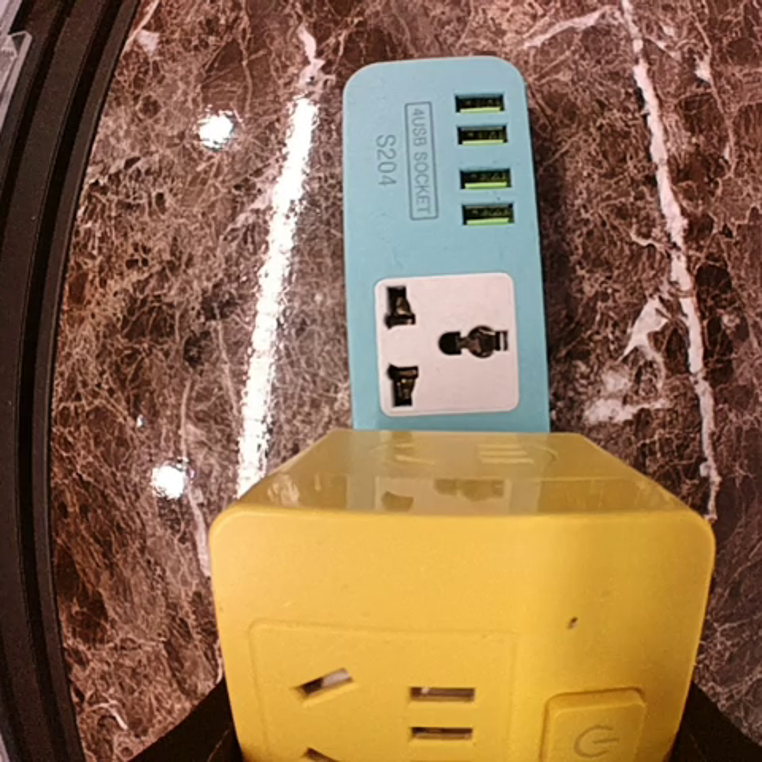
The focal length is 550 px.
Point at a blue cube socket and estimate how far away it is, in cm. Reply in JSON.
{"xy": [440, 194], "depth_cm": 13.0}
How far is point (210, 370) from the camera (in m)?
0.162
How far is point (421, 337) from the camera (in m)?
0.132
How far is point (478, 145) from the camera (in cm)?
13.0
